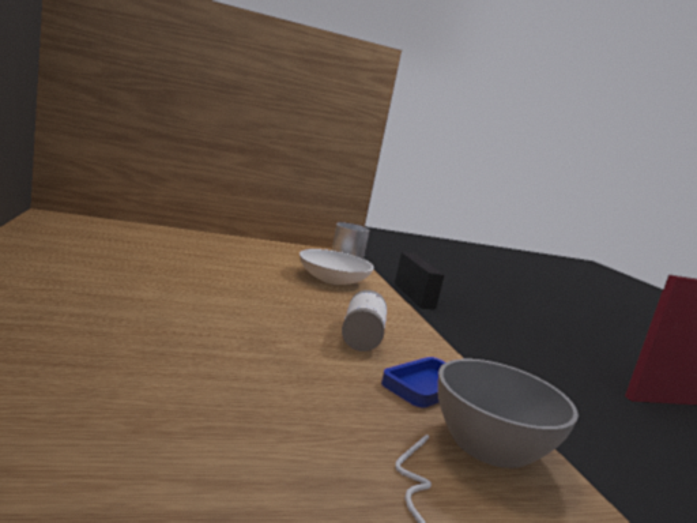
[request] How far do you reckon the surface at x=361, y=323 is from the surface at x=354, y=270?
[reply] roughly 15.9 inches
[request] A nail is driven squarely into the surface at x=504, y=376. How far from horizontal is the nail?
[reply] roughly 11°
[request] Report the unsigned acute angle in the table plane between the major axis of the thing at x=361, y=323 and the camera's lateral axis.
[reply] roughly 84°
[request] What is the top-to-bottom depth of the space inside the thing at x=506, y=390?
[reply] roughly 2.6 inches
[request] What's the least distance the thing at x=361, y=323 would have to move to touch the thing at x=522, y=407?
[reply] roughly 6.1 inches
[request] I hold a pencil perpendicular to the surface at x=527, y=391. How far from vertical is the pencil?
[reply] roughly 75°
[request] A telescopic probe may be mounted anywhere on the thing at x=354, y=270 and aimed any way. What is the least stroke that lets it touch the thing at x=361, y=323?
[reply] roughly 4.8 inches
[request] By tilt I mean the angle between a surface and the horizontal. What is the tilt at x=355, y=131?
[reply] roughly 90°
